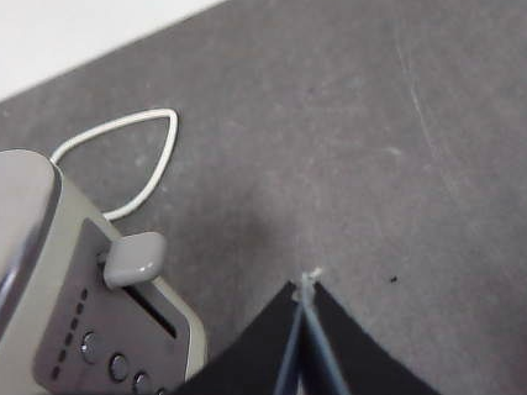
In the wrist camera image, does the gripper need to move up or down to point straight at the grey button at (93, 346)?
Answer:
Down
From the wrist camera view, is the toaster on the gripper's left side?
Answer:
Yes
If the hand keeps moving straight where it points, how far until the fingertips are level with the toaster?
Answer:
81 mm
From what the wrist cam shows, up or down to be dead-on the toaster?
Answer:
Down
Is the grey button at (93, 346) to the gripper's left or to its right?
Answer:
Left
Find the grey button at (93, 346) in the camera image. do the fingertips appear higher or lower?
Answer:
Higher
